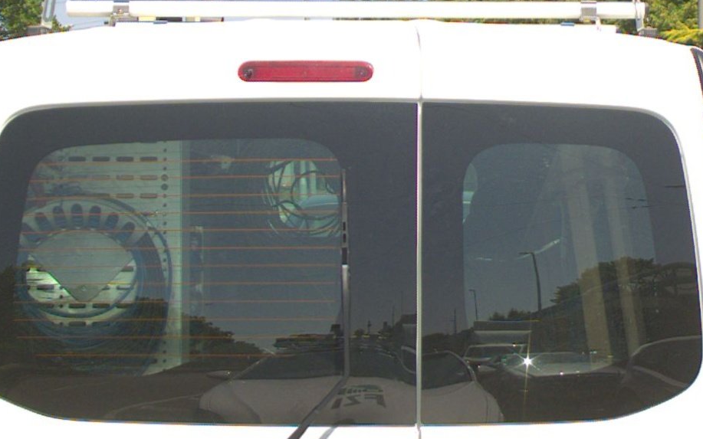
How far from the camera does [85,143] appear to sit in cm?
456

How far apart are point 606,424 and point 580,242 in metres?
0.57

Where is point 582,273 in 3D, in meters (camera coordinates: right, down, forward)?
(0.43, 0.10, 4.91)

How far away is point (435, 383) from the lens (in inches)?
174

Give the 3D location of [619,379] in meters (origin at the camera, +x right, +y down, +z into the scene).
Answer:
(0.48, 0.28, 4.67)

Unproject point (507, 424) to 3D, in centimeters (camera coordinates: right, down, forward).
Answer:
(26, 34, 433)

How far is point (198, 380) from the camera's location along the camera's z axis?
176 inches

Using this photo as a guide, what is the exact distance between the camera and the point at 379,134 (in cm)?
449

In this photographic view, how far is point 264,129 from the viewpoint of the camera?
4.44 m

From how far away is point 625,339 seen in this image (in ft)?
15.1

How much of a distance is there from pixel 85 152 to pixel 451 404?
2.51 ft

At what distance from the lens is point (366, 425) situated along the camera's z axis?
4396 millimetres

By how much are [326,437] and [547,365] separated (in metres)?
0.39

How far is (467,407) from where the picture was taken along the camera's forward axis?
14.5 feet

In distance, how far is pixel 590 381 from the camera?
16.3ft

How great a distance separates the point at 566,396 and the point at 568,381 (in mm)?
706

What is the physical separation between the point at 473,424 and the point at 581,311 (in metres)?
0.59

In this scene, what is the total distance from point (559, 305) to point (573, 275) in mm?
197
